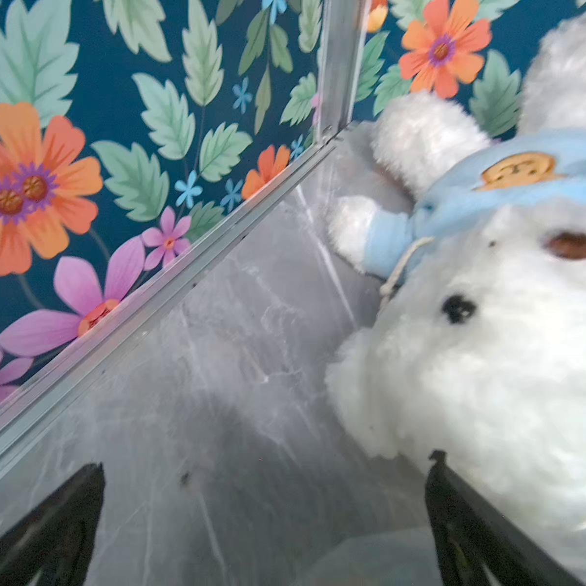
Q: how far left-right is the bunny at (527, 381) relative to the hand
I need it in cm. Roughly is fine.
A: 9 cm right, approximately.
Q: camera to the bunny at (527, 381) distance pls
I need it in cm. Roughly is fine.
A: That's 11 cm.
